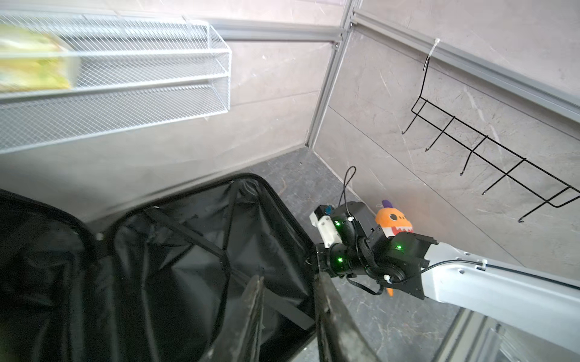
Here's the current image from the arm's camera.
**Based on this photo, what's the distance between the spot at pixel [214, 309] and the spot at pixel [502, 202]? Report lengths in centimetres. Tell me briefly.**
Around 71.5 centimetres, point to point.

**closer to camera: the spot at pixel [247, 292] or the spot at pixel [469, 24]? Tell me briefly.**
The spot at pixel [247, 292], it seems.

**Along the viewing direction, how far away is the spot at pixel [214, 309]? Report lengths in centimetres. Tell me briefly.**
It's roughly 43.7 centimetres from the lens.

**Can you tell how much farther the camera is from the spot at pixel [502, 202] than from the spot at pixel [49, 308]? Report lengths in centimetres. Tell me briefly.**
16.4 centimetres farther.

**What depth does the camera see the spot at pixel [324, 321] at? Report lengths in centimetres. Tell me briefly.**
The camera is 7.9 centimetres from the spot at pixel [324, 321].

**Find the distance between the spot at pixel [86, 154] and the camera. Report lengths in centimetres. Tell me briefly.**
45.8 centimetres, roughly.

